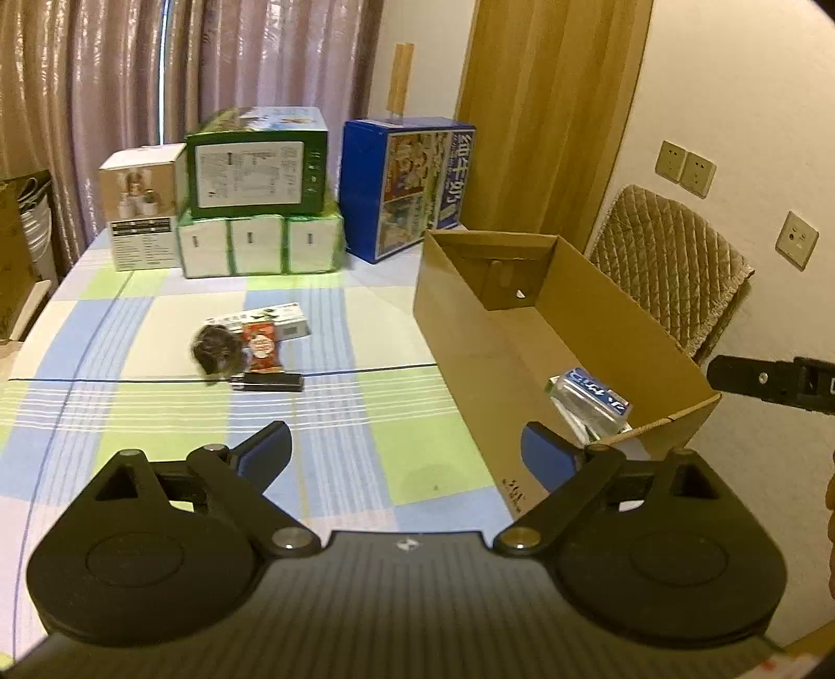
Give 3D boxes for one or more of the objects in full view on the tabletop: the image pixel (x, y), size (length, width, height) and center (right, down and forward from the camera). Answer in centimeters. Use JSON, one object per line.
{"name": "red snack packet", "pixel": [262, 339], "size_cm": [5.3, 4.1, 2.7], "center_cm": [-17.8, 1.0, 42.5]}

